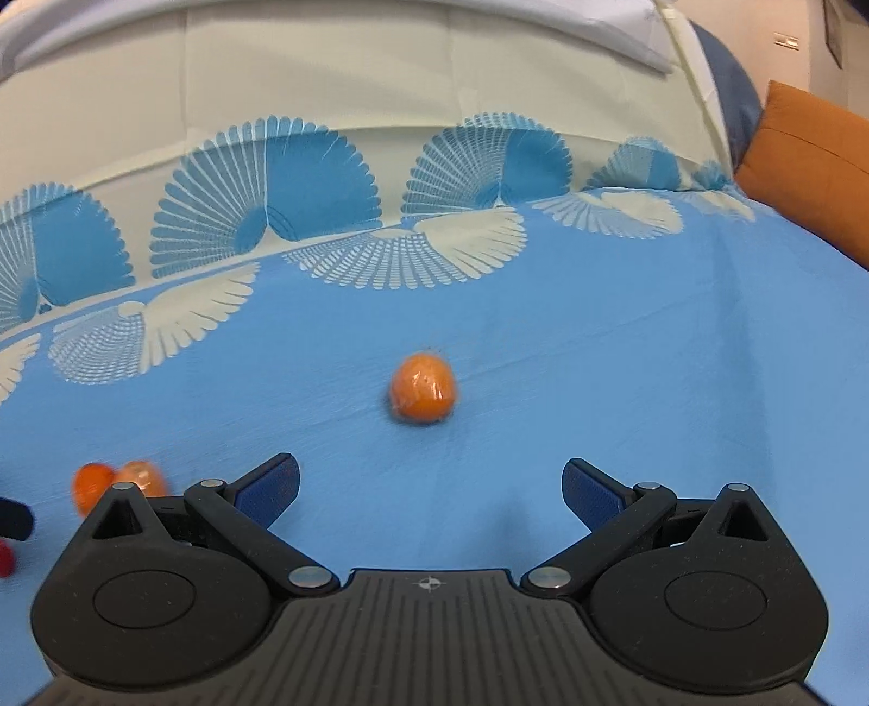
Width-wise, the wrapped orange fruit at (424, 394) comes in at 3.8 centimetres.
The depth of the wrapped orange fruit at (424, 394) is 21.5 centimetres.
